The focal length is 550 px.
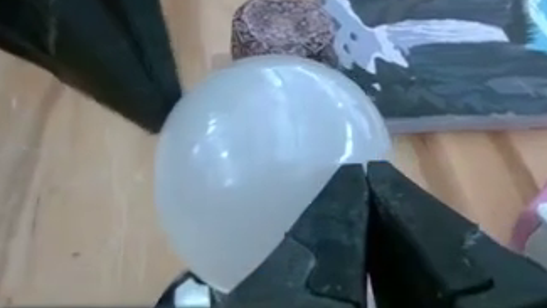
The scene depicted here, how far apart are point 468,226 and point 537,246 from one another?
0.194 metres

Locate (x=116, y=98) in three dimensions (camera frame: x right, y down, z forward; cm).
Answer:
(-3.9, -1.4, 14.0)

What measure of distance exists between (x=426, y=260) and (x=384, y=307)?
2.5cm

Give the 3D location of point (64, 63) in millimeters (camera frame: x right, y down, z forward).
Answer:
(-54, -24, 144)

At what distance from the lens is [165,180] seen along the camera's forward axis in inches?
4.89

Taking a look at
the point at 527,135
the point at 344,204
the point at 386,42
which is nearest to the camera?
the point at 344,204

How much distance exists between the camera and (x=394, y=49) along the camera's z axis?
0.350 m

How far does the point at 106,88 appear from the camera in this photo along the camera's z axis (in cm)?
14.0

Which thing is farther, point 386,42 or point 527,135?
point 386,42

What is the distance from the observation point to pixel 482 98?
321 mm

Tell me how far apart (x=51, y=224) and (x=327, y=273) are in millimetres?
226

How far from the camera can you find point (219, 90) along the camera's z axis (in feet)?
0.407

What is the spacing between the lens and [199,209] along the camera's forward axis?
0.117 meters

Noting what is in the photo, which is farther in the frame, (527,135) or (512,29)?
(512,29)

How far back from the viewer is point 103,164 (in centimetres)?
28.8

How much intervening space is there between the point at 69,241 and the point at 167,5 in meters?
0.193

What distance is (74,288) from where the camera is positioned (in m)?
0.242

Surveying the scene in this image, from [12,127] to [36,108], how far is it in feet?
0.054

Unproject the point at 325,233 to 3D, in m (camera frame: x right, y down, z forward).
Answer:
(0.007, 0.010, 0.075)

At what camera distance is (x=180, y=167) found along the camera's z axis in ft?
0.395

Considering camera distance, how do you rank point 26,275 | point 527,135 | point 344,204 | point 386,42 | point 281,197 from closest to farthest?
point 344,204, point 281,197, point 26,275, point 527,135, point 386,42

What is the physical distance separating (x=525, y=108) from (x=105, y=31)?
264mm

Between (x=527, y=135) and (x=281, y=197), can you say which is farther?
(x=527, y=135)
